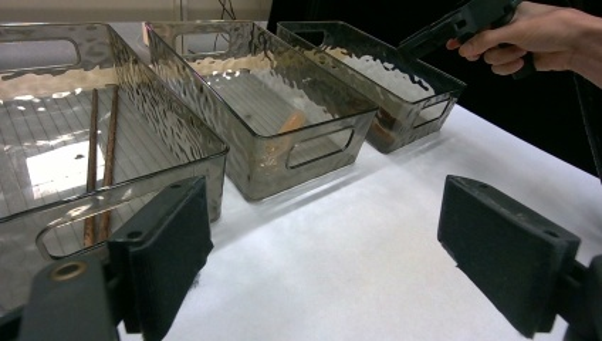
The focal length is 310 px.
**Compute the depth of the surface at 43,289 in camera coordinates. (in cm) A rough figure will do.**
I'd estimate 6 centimetres.

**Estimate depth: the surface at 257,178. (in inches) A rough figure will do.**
Looks like 11 inches.

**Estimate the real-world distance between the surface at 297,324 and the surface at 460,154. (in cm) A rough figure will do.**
Approximately 35 centimetres.

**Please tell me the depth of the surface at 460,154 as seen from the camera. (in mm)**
Maybe 439 millimetres.

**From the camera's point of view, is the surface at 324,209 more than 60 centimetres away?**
Nope

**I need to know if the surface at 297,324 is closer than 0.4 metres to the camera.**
Yep

